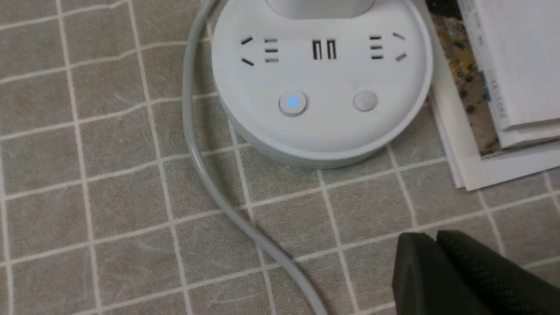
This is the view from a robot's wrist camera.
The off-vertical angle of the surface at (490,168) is 87°.
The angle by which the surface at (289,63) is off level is 1°.
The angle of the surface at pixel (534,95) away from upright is 87°.
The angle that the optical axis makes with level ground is 76°.
